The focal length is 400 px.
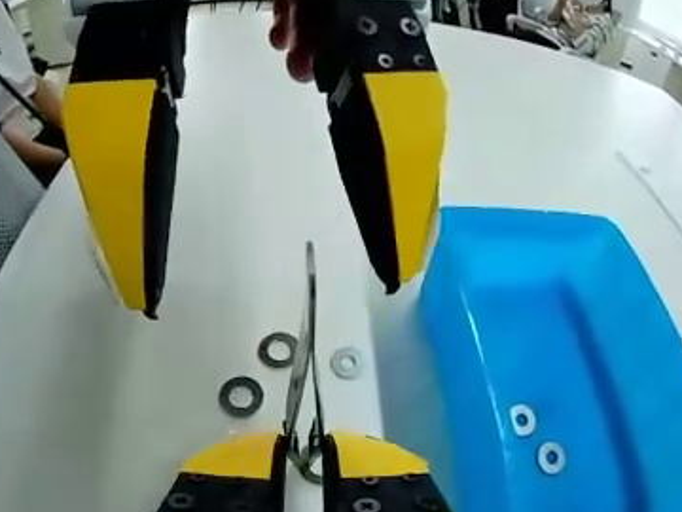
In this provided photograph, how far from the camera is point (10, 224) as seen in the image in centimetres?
21.8

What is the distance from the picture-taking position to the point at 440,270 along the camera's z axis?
0.171 m

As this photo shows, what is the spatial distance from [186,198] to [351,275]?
0.401ft

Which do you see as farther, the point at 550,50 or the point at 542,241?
the point at 550,50

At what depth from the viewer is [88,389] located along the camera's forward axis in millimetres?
151

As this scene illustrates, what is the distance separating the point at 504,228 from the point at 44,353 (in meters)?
0.242

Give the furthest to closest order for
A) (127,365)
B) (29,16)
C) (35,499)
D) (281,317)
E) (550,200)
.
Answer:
(29,16) > (550,200) > (281,317) > (127,365) > (35,499)

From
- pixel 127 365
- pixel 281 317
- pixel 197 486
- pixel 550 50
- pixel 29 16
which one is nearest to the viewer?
pixel 197 486

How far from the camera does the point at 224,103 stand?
34.8 cm

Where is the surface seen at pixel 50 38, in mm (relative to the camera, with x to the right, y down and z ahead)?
(-2276, -1756, 2220)

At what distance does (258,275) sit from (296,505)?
0.391 ft

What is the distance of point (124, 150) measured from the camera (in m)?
0.067

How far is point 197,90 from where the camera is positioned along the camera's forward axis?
0.369 meters

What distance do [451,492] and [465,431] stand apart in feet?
0.096

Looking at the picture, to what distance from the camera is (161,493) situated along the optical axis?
0.127 meters

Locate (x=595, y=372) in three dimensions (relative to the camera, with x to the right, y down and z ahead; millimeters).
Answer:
(141, 63, 182)

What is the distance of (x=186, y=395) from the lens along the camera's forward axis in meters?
0.159

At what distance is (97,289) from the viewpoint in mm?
191

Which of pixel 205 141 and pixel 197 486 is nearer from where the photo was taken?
pixel 197 486

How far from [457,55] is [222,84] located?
355mm

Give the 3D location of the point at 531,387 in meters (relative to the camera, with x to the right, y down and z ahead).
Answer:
(0.095, 0.064, 0.175)

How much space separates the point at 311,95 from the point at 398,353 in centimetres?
28.0

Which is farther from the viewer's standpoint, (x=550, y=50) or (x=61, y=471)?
(x=550, y=50)
